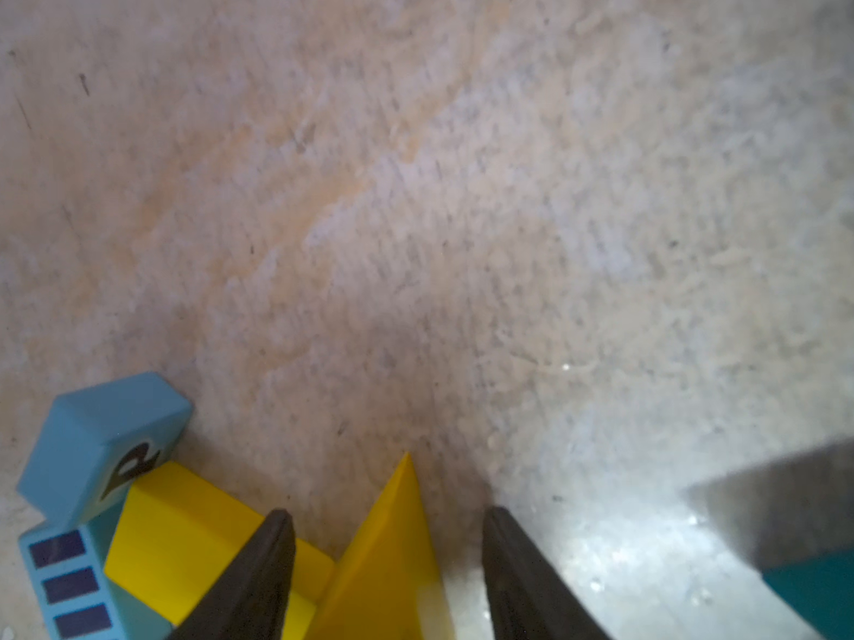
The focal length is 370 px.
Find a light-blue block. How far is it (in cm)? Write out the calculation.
Pixel: (113, 428)
Edges: (58, 396), (133, 479)
Size in the image = sqrt((133 - 58)^2 + (479 - 396)^2) = 112 px
Physical size ≈ 2.8 cm
Depth = focal length * physical size / size in the image = 370 * 2.8 / 112 = 9.2 cm
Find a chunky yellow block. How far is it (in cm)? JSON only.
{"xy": [185, 527], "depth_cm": 9.9}
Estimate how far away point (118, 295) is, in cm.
11.6
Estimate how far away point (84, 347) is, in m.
0.12
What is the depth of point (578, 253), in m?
0.09
